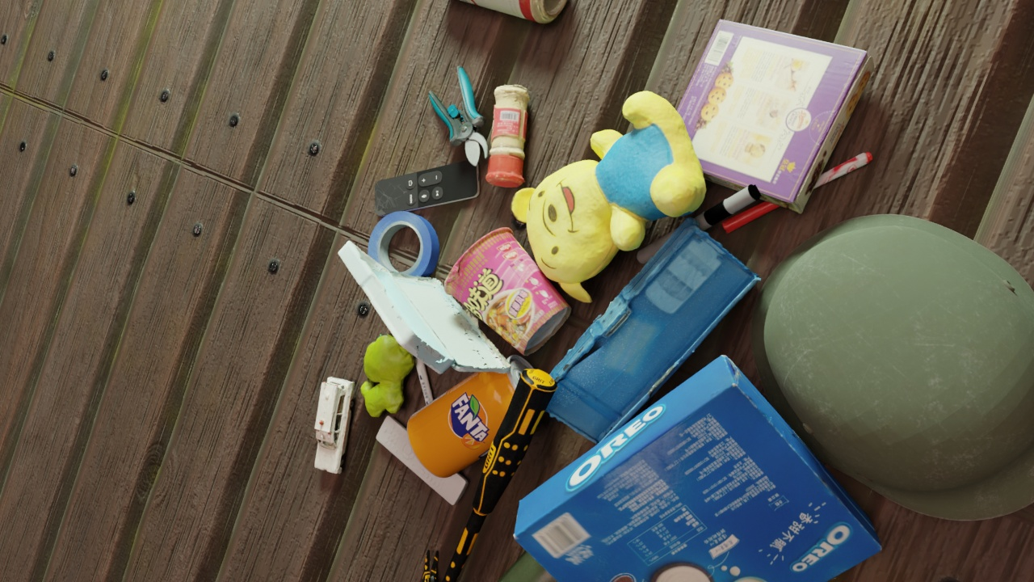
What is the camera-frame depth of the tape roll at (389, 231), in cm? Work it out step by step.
Edges: (367, 244), (439, 244)
Real size parallel to the image plane: about 8.6 cm
Apparent size = 439 - 367 = 72 px
Focal length: about 740 px
Depth = focal length * real size / apparent size = 740 * 8.6 / 72 = 88.4 cm
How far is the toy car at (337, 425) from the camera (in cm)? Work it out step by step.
Edges: (338, 377), (324, 471)
Real size parallel to the image plane: about 11.4 cm
Apparent size = sqrt((338 - 324)^2 + (471 - 377)^2) = 95 px
Depth = focal length * real size / apparent size = 740 * 11.4 / 95 = 88.8 cm
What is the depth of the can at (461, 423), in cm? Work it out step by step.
Edges: (411, 447), (531, 366)
Real size parallel to the image plane: about 15.3 cm
Apparent size = sqrt((531 - 411)^2 + (447 - 366)^2) = 145 px
Depth = focal length * real size / apparent size = 740 * 15.3 / 145 = 78.1 cm
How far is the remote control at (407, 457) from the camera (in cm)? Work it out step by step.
Edges: (380, 425), (462, 494)
Real size parallel to the image plane: about 12.2 cm
Apparent size = sqrt((462 - 380)^2 + (494 - 425)^2) = 107 px
Depth = focal length * real size / apparent size = 740 * 12.2 / 107 = 84.4 cm
